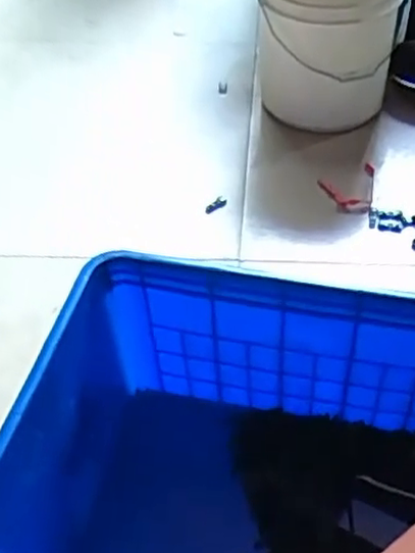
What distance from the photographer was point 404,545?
35.0cm

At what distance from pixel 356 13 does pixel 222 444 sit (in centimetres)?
89.8

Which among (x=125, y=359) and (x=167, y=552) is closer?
(x=167, y=552)

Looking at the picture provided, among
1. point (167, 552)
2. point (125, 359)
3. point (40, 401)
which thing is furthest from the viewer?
point (125, 359)

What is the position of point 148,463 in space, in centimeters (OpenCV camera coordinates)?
(-8.2, 26.5, 96.7)

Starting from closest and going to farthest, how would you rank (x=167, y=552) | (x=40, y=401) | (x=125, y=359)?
(x=40, y=401) < (x=167, y=552) < (x=125, y=359)

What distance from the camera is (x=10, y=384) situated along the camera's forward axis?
111.7cm

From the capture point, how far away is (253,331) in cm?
91.4

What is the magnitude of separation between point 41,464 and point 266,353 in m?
0.333

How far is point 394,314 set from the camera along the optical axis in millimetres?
833

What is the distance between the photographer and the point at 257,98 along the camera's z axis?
1789 millimetres

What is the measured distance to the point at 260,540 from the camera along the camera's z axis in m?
0.932

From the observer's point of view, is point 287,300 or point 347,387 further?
point 347,387

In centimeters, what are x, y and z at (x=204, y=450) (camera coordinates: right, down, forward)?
(-0.3, 25.5, 99.5)

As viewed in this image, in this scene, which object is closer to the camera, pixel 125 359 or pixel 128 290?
pixel 128 290

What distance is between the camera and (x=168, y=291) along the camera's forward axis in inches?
35.74

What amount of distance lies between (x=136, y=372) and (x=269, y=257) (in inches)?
15.11

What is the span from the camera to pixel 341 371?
3.072ft

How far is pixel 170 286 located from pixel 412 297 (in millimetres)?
309

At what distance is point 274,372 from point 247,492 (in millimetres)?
176

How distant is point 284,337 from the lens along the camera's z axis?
2.955ft

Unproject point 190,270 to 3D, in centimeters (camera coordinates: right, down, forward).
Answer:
(-2.0, -0.6, 88.7)

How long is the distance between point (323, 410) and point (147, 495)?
11.28 inches
